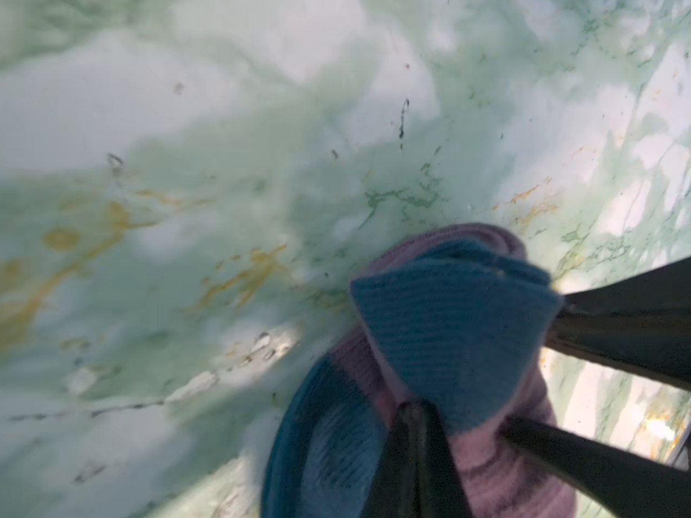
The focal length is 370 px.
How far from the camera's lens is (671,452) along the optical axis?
10.16 inches

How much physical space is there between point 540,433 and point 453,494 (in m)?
0.036

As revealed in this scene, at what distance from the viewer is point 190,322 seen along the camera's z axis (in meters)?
0.102

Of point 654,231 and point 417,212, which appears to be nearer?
point 417,212

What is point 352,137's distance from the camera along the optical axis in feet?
0.354

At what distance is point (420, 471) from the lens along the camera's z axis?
7.5cm

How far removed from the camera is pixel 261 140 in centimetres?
9.8

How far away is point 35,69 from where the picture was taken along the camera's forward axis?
0.080 metres

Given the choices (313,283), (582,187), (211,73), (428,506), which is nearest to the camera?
(428,506)

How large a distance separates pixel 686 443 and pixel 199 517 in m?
0.354

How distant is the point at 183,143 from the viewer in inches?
3.63

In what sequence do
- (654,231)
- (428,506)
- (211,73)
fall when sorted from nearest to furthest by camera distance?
1. (428,506)
2. (211,73)
3. (654,231)

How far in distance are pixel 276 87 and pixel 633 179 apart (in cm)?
19.6

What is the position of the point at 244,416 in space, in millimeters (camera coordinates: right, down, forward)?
(-25, 39, 113)

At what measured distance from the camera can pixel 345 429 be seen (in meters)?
0.114

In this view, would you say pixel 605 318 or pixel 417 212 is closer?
pixel 605 318

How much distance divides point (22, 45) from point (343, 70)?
2.61 inches

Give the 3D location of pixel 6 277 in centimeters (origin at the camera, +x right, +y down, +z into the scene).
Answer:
(-6.4, 0.2, 8.7)

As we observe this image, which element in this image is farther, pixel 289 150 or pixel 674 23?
pixel 674 23

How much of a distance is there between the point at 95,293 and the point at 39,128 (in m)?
0.033

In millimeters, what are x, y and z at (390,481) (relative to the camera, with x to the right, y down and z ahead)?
(9, 38, 73)

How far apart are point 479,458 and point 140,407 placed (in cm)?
8.4

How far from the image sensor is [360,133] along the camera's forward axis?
0.109 meters
